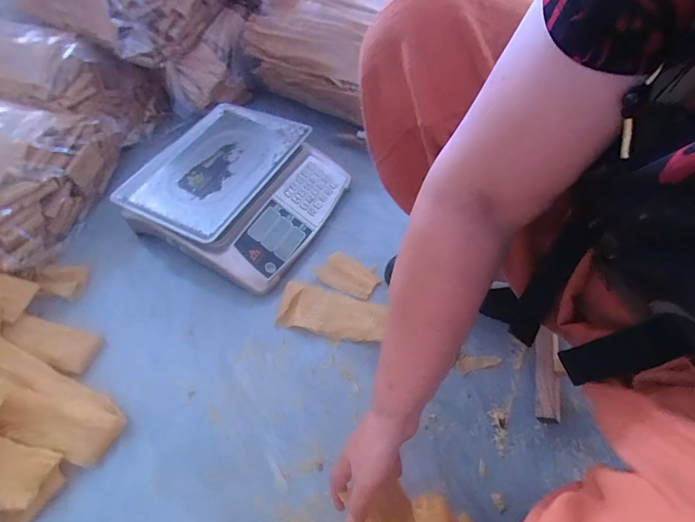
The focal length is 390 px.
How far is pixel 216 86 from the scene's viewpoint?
949mm

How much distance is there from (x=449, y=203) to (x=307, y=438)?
0.43 metres

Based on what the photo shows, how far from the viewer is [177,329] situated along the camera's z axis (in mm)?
683

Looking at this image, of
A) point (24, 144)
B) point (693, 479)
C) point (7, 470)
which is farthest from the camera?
point (24, 144)

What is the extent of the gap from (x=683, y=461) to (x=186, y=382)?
0.61 m

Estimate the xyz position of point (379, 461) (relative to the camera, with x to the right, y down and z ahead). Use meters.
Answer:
(0.030, 0.186, 0.361)

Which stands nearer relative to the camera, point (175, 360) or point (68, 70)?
point (175, 360)

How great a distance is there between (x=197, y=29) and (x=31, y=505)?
3.041ft

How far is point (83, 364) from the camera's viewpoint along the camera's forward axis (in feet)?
2.11

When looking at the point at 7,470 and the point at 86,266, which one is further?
the point at 86,266

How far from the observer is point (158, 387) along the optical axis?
0.62 meters

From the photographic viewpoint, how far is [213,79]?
936 millimetres

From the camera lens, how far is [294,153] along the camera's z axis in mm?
775

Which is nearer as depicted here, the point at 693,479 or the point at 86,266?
the point at 693,479

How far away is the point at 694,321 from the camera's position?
19.9 cm

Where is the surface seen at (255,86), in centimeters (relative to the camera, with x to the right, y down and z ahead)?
(-23.0, -43.8, 97.7)

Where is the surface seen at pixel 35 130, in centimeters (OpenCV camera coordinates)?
(-58.0, -24.2, 72.5)

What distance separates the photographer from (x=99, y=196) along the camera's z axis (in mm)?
849

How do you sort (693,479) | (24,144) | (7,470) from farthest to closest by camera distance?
(24,144) > (7,470) > (693,479)

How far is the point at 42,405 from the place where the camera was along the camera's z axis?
57.0cm

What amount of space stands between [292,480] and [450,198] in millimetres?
458

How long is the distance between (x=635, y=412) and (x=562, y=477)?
0.36m

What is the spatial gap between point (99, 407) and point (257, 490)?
0.881 feet
